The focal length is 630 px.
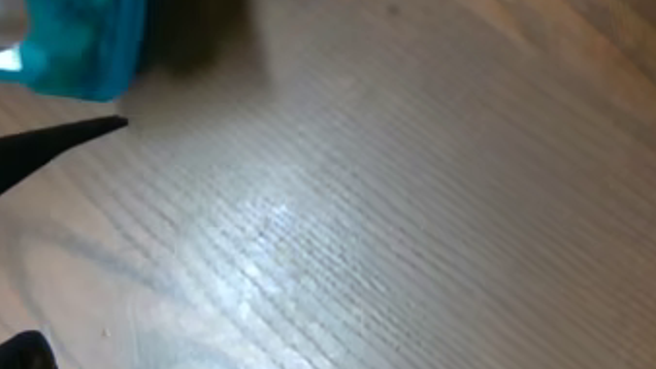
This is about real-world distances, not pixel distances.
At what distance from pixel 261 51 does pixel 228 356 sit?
142 millimetres

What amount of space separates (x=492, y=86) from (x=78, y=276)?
8.63 inches

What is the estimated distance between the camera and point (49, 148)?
0.219m

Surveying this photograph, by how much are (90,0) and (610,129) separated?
0.209 m

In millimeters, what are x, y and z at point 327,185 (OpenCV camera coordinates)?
(0, 0, 273)

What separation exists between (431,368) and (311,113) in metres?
0.120

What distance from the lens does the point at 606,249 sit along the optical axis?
0.243m

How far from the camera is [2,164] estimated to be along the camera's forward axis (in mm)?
203

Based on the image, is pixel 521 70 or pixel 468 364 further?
pixel 468 364

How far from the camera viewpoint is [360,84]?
26.1 cm

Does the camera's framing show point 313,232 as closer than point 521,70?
No

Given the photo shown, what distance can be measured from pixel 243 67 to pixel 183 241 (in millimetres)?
87

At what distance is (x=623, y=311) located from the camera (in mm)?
245

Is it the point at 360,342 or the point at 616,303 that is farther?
the point at 360,342

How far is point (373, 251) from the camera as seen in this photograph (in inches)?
10.69

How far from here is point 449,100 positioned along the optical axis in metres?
0.251

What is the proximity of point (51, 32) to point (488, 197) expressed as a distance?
0.602 ft

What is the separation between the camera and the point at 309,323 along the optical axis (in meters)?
0.287

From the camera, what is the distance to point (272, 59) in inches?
10.65

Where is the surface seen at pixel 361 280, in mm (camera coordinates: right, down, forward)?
(15, 41, 276)

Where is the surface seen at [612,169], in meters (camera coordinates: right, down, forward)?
(0.109, -0.006, 0.237)
